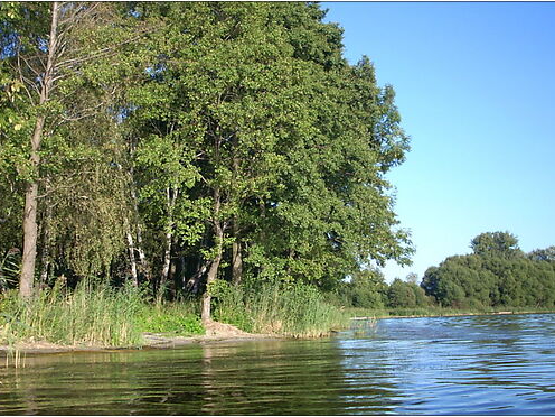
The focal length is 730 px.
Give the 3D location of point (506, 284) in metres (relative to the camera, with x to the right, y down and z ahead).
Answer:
(24.76, 8.17, 78.99)

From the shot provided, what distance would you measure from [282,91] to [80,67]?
262 inches

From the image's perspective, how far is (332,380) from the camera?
10.4 metres

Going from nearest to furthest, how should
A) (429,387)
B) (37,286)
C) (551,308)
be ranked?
(429,387) → (37,286) → (551,308)

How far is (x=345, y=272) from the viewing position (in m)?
29.4

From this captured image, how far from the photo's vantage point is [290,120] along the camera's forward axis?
24.7m

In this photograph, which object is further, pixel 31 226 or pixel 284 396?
pixel 31 226

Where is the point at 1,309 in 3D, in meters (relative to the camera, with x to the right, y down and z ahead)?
(-6.50, 2.39, 17.14)

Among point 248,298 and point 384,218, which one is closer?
point 248,298

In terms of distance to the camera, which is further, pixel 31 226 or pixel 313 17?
pixel 313 17

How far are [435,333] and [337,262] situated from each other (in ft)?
16.3

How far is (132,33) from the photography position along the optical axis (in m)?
24.4

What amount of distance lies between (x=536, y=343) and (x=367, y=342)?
4754 mm

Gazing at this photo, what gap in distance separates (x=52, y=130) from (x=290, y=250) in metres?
10.3

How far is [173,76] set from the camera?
1022 inches

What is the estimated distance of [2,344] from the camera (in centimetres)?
1607

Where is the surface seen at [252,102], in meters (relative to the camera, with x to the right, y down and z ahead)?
(-0.84, -3.51, 24.18)

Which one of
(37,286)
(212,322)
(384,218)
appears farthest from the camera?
(384,218)

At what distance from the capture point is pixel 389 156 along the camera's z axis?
34.2 meters

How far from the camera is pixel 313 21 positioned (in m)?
30.2

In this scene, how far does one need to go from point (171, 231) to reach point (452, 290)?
59.8 m

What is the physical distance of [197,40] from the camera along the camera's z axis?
25034 millimetres

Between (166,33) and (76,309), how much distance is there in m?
11.9
